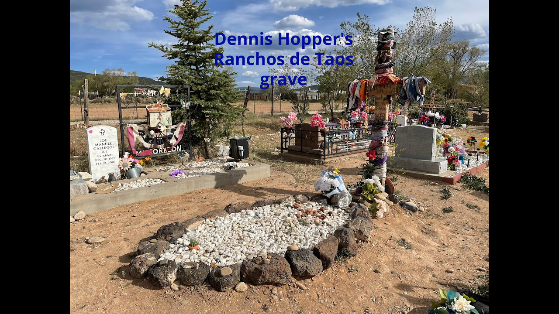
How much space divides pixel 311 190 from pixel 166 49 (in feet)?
24.0

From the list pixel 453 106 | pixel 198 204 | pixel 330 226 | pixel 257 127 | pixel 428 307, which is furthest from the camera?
pixel 453 106

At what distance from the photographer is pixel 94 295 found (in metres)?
3.69

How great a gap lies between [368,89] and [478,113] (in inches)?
822

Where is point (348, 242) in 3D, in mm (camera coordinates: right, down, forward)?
(950, 1185, 4531)

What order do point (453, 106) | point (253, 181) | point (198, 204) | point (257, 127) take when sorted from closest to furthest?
1. point (198, 204)
2. point (253, 181)
3. point (257, 127)
4. point (453, 106)

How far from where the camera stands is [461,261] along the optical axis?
4.63 metres

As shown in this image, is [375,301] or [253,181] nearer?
[375,301]

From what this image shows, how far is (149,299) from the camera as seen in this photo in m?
3.62

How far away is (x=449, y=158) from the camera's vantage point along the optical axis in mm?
9430

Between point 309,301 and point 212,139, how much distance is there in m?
8.81

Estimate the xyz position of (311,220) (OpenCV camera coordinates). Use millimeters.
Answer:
(508, 1020, 5270)

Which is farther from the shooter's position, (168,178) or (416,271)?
(168,178)

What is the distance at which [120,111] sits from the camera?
9.34 m

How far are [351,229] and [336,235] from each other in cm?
33

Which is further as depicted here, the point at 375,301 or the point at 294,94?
the point at 294,94

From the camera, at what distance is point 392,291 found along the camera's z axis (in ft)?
12.6

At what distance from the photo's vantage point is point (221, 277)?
3717 mm

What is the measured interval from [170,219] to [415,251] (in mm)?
4213

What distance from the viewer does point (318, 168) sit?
34.8 feet

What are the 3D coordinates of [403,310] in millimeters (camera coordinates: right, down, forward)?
(1329, 1646, 3510)

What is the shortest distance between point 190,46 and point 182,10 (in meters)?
1.18

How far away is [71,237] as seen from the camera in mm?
5336
